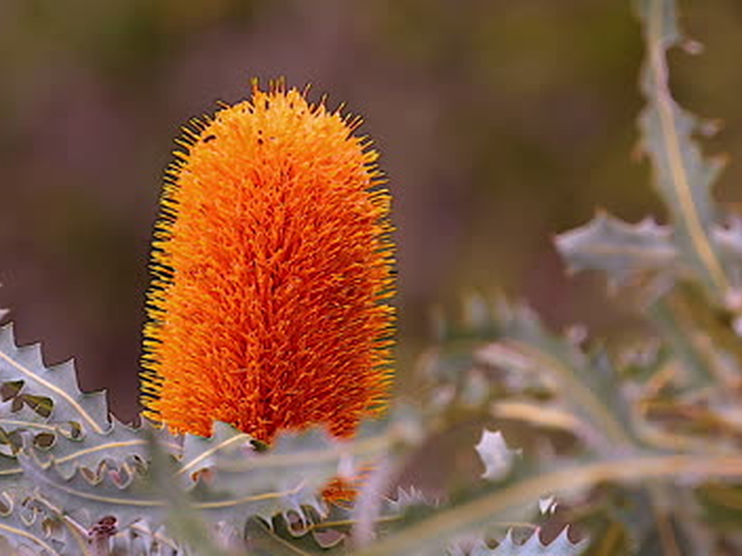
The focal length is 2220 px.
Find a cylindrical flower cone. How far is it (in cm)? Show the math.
Location: (270, 272)
Edge pixels: (258, 437), (287, 91)
Apparent size = sqrt((287 - 258)**2 + (437 - 91)**2) = 347 px
Physical size ~ 10.7 cm
Depth = focal length * physical size / apparent size = 2220 * 10.7 / 347 = 68.5 cm
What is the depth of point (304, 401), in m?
0.68
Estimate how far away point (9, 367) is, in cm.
65.1
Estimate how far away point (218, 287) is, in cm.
68.1
